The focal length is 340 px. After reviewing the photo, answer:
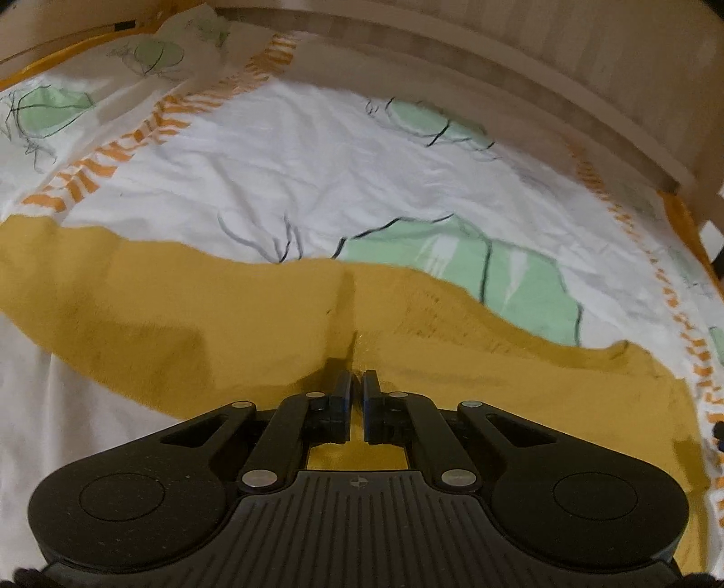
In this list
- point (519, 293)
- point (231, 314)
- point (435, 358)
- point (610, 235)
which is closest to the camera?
point (231, 314)

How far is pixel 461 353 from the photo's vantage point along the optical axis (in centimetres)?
21.1

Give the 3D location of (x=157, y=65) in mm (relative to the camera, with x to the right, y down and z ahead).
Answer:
(-352, -420, 405)

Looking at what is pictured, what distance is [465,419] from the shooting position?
8.8 centimetres

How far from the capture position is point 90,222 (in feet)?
0.692

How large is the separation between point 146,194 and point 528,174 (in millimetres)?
557

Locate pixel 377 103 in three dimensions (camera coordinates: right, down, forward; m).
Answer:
(0.040, -0.397, 0.585)

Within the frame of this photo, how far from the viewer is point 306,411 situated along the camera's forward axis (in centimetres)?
9.2

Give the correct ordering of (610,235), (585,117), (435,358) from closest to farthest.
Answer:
(435,358) → (610,235) → (585,117)

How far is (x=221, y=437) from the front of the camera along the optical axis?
7.4 centimetres

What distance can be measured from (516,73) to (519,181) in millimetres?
582

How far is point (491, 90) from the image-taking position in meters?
0.724

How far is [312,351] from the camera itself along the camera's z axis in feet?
0.581

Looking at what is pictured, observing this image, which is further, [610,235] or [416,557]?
[610,235]

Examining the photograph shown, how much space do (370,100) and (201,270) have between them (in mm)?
565

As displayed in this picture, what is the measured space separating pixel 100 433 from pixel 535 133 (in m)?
0.923

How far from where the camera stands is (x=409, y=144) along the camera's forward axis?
1.518 ft

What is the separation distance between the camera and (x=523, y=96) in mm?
752

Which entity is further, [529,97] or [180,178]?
[529,97]

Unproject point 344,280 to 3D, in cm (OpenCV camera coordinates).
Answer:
(-0.9, -1.6, 22.8)

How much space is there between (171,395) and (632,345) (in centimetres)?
37.9

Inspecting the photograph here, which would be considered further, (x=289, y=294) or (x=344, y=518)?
(x=289, y=294)

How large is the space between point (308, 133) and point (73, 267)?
33.0 centimetres
